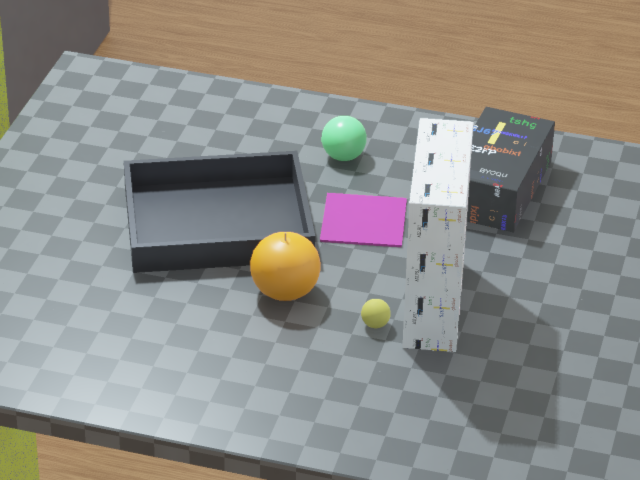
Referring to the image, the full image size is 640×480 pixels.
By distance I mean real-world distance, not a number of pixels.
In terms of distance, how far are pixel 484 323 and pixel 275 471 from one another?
13.11 inches

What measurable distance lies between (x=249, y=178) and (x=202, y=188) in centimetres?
6.1

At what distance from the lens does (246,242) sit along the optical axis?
2.49 m

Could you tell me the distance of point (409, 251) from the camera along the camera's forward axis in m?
2.31

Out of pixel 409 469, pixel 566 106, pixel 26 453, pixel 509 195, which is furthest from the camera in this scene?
pixel 566 106

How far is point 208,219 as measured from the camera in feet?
8.46

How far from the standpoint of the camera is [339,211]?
259.4 cm

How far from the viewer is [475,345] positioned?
7.863 ft

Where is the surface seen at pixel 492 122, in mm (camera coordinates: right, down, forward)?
(215, -146, 2652)

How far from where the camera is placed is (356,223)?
8.448 ft

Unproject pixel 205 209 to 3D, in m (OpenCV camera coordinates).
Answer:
(-0.139, -0.037, 2.594)

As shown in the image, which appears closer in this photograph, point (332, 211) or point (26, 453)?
point (332, 211)

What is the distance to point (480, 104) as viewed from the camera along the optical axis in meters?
4.33

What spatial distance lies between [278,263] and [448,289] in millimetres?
204

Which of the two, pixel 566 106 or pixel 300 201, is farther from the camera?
pixel 566 106

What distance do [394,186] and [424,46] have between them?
1898mm

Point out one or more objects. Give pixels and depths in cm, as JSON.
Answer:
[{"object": "tray", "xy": [212, 208], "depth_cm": 259.6}, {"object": "ball", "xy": [375, 313], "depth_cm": 239.7}]

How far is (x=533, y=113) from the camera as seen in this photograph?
430.4 cm
